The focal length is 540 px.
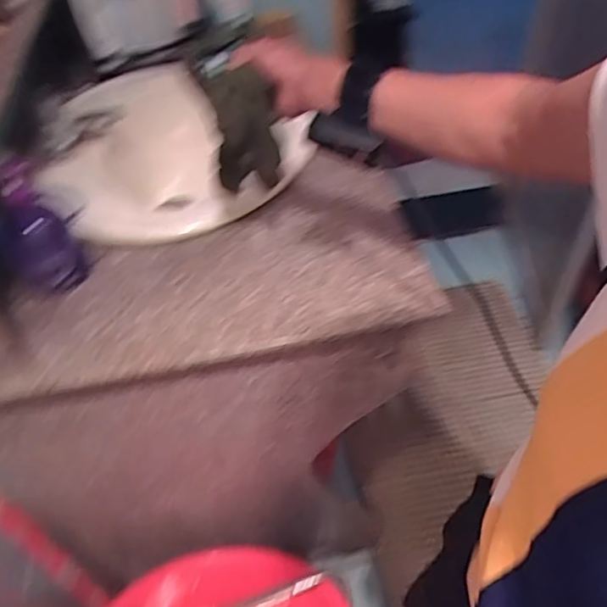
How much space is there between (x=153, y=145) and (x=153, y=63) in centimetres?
22.0

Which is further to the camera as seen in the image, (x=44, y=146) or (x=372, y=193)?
(x=44, y=146)

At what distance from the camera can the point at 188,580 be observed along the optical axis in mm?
840

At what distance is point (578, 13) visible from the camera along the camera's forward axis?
1.25 metres

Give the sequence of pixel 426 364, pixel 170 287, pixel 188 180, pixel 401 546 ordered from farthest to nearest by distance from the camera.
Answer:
pixel 426 364 > pixel 401 546 > pixel 188 180 > pixel 170 287

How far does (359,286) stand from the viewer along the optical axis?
65.9 cm

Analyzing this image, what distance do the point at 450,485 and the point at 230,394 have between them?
0.80m

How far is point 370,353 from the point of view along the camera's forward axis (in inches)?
27.03

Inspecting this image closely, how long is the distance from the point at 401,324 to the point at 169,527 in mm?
580

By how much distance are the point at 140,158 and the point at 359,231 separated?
0.45 metres

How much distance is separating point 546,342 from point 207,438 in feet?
3.68

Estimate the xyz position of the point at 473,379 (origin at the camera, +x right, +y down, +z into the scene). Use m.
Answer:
(0.465, 0.208, 1.472)

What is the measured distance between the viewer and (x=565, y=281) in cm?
134.2

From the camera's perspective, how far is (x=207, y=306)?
25.79 inches

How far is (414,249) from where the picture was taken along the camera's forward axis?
69.5cm

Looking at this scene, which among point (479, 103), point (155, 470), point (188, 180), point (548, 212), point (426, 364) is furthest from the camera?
point (426, 364)

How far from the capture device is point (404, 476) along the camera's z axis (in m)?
1.30

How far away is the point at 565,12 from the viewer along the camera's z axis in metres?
1.26

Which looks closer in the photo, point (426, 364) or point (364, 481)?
point (364, 481)

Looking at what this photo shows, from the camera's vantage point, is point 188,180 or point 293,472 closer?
point 293,472

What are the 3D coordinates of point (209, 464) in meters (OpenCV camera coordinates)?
(-0.140, 0.242, 0.806)

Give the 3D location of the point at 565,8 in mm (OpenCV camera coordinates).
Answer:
(615, -693, 1266)

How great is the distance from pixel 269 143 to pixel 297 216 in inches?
6.15
